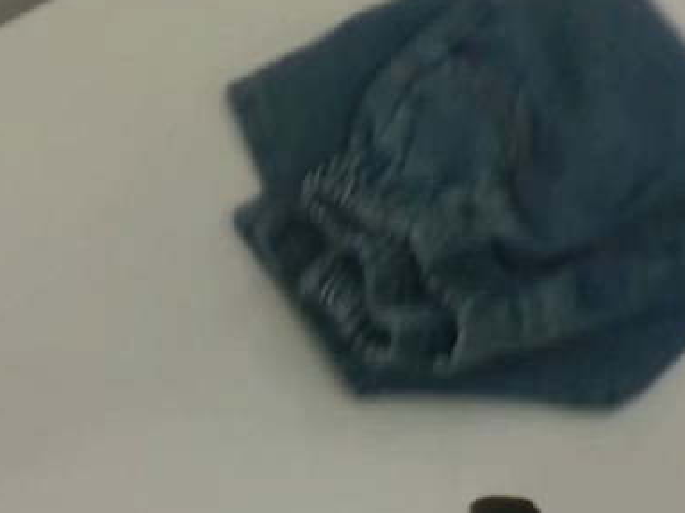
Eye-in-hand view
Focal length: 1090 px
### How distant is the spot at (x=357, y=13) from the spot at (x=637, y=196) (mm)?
Roughly 206 mm.

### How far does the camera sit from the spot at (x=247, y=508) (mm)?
Close to 551 mm.

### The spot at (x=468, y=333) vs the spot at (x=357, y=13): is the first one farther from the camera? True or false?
False.

